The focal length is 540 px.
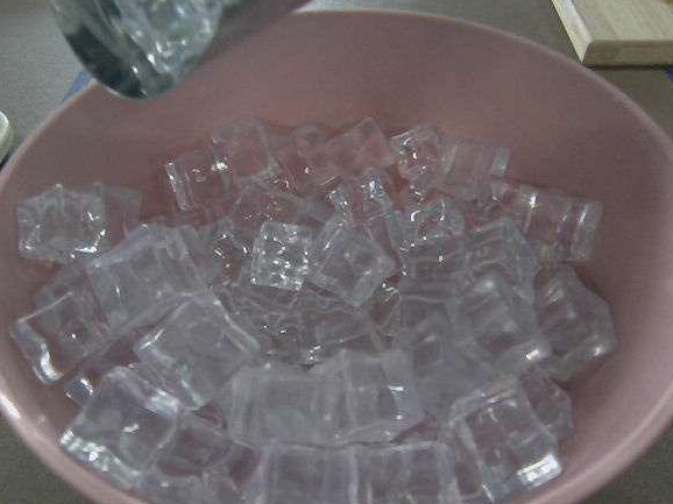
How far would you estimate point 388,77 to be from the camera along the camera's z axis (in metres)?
0.235

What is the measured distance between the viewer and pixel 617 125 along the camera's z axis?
0.182 m

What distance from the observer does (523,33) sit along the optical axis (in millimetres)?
399

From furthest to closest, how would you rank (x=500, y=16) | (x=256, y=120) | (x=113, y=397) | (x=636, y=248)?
1. (x=500, y=16)
2. (x=256, y=120)
3. (x=636, y=248)
4. (x=113, y=397)

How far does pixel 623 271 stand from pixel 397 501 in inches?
4.18

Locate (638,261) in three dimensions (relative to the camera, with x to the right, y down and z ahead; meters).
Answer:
(0.094, 0.003, 0.171)

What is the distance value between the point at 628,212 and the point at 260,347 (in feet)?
0.420

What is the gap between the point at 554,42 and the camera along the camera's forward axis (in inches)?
15.32

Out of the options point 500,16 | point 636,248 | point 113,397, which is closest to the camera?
point 113,397

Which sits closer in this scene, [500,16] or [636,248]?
[636,248]

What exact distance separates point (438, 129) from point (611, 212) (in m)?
0.079

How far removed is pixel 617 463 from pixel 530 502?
0.019 m

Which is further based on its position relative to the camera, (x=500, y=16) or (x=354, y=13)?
(x=500, y=16)

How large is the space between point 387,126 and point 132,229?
0.117 m

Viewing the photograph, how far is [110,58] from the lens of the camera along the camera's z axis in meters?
0.138

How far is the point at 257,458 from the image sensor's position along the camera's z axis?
133 millimetres

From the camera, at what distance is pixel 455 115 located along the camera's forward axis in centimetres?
23.1

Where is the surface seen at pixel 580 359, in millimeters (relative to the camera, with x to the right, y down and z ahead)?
(72, 32, 161)

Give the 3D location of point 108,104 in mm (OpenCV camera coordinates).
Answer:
(-84, -55, 199)

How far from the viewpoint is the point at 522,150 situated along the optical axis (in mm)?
218

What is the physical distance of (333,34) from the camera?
0.746 ft

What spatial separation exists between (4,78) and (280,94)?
0.866ft

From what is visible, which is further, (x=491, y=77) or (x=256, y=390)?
(x=491, y=77)
